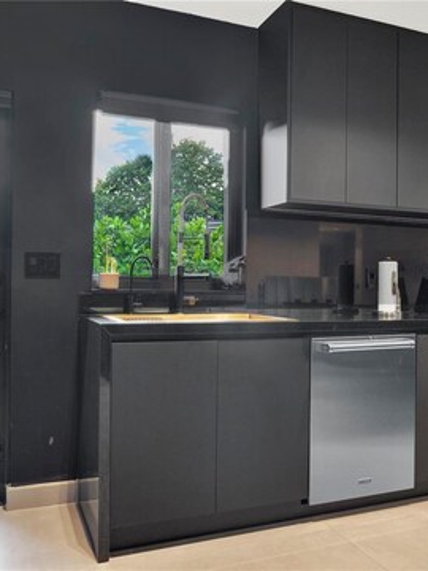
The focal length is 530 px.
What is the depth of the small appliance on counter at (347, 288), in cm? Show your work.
Opposite edges: (345, 262), (346, 315)
Physical size ≈ 31.4 cm
Size in pixels = √((346 - 345)² + (315 - 262)²) = 53 px
Distance = focal length × physical size / size in pixels = 530 × 31.4 / 53 = 314.0 cm
